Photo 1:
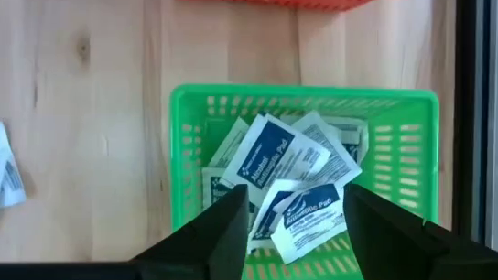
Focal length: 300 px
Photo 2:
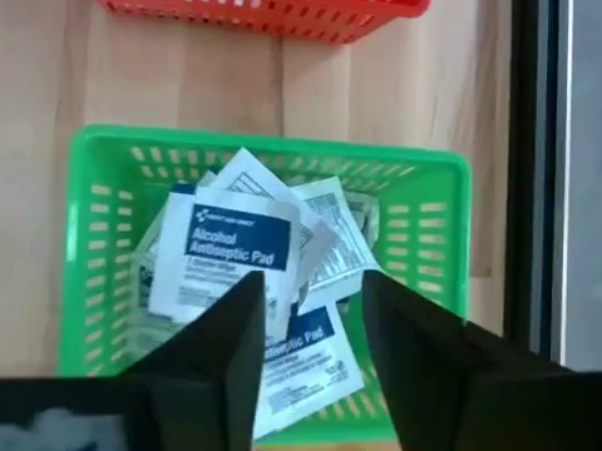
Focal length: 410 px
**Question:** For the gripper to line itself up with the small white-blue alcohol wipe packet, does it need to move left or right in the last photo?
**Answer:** Left.

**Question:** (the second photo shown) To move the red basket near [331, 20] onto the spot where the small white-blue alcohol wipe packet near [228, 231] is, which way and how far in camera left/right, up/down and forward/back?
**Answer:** Left by 41 mm, down by 92 mm, back by 32 mm.

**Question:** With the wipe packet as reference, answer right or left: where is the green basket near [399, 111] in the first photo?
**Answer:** Right.

